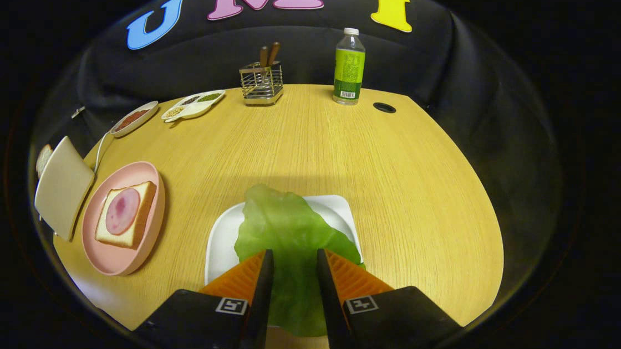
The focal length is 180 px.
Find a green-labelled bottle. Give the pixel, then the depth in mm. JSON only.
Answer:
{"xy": [349, 67], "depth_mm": 310}

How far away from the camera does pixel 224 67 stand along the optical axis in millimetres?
469

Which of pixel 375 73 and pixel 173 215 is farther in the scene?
pixel 375 73

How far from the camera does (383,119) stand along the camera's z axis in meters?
0.351

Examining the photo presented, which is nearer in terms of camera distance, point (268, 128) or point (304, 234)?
point (304, 234)

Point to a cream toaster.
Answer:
(62, 186)

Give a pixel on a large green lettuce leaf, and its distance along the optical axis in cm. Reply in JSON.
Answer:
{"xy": [290, 230], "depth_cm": 15.3}

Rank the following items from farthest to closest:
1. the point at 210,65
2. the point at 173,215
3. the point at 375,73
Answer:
the point at 375,73
the point at 210,65
the point at 173,215

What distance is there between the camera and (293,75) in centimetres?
53.1

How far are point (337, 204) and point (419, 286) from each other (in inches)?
5.49

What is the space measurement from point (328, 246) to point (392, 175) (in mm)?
147

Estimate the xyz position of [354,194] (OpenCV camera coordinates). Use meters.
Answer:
(0.052, 0.027, 0.207)

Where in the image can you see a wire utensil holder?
[261,83]

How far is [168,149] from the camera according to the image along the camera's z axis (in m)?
0.276

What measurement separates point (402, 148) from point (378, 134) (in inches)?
2.06

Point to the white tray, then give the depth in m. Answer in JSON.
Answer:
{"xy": [220, 247], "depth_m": 0.150}

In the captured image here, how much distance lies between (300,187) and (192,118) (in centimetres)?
36.6

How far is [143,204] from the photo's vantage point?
150 mm

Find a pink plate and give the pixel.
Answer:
[118,261]

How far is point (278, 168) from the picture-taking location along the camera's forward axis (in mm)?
237

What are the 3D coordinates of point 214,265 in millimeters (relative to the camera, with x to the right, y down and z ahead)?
(-92, 100, 137)

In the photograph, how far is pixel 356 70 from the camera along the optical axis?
12.48 inches

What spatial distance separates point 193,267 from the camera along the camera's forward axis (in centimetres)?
13.2
